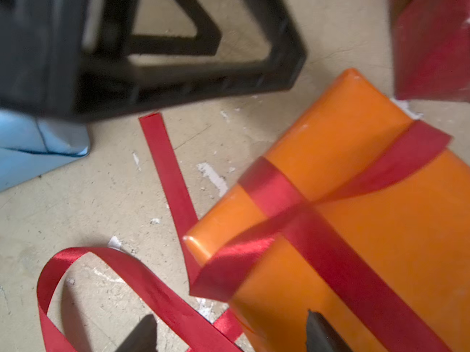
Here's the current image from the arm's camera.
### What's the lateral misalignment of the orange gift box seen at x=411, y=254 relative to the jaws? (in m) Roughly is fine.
0.09 m right.

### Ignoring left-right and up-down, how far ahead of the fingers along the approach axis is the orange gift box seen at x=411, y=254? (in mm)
29 mm.

